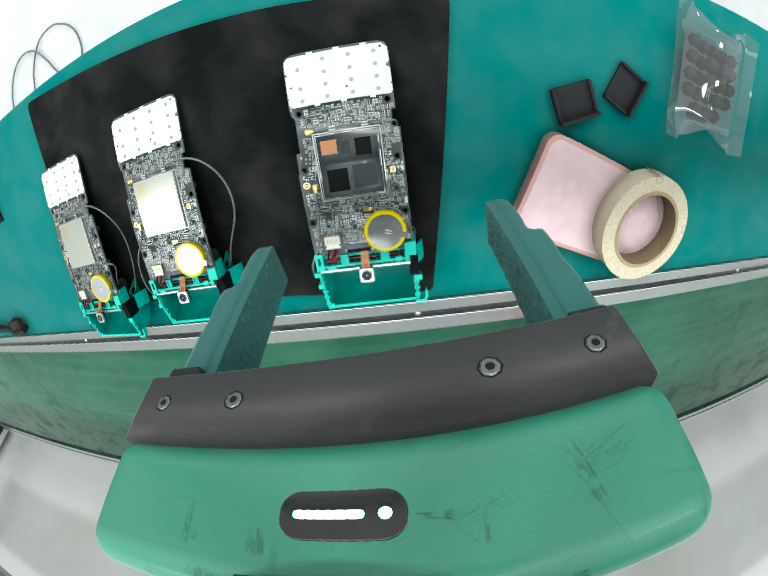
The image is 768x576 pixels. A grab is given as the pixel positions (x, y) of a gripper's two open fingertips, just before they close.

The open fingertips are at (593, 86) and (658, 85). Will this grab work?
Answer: No

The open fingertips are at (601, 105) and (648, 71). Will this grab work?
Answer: No

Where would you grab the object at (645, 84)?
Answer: [[604, 62], [643, 112]]

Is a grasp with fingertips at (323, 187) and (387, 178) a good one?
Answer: No

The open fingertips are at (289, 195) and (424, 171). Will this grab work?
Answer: Yes

